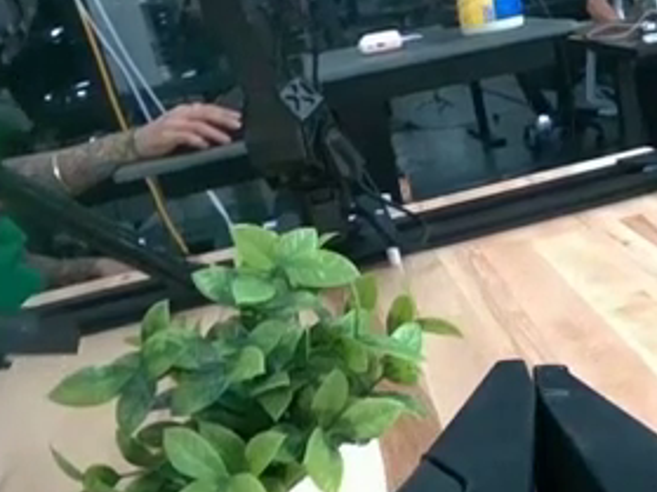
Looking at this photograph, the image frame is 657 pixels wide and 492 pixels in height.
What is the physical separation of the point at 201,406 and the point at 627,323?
1.063 feet

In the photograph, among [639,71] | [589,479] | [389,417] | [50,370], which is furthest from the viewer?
[639,71]

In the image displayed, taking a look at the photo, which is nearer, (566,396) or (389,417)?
(566,396)

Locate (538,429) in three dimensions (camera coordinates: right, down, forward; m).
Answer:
(0.024, 0.021, 0.084)

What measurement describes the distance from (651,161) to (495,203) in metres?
0.18

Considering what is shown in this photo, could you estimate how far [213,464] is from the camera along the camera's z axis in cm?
27.7

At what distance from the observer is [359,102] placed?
123.4cm

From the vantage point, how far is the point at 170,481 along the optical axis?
294 millimetres

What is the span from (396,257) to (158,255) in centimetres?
22.8

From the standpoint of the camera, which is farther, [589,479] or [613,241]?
[613,241]

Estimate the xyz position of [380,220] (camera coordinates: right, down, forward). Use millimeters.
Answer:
(55, -26, 764)

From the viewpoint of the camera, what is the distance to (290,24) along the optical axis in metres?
0.69

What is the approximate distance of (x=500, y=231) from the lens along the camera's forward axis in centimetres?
74.5

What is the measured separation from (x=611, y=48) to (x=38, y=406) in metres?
2.26

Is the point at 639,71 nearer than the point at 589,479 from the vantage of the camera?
No

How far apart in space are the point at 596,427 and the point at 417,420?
39.0cm

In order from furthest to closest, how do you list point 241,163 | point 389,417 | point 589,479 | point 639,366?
point 241,163
point 639,366
point 389,417
point 589,479

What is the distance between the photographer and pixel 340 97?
4.048 ft

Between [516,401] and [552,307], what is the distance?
0.49 m

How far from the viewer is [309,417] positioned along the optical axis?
293 mm

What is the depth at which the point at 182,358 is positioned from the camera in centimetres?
28.9

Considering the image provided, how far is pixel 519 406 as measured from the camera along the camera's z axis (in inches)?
3.39

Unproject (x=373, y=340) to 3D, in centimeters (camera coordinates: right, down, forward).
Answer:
(1.9, 3.7, 30.0)
